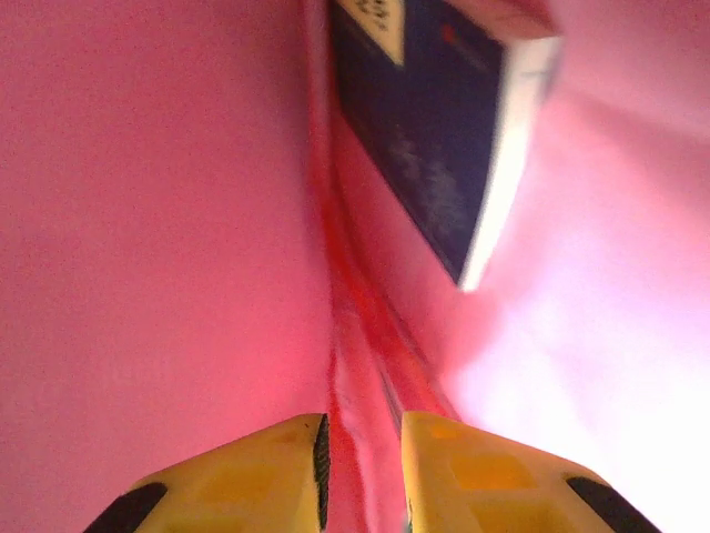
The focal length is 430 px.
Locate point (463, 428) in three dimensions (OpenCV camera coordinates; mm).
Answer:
(19, 30, 80)

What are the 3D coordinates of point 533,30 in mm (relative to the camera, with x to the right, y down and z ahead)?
(52, -70, 128)

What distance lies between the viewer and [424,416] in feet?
0.282

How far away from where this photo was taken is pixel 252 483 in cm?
6.4

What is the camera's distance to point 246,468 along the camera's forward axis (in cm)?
7.0

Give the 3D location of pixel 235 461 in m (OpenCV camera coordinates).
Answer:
(-0.020, 0.032, 0.070)

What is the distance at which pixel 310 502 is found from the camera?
0.218ft

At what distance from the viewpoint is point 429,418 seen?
85 millimetres

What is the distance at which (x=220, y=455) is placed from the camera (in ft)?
0.234

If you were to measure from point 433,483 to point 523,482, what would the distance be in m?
0.014

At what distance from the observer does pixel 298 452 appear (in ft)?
0.236

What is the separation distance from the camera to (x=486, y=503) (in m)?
0.058

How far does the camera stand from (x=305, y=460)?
0.227 ft

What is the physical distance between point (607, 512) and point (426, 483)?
23 mm
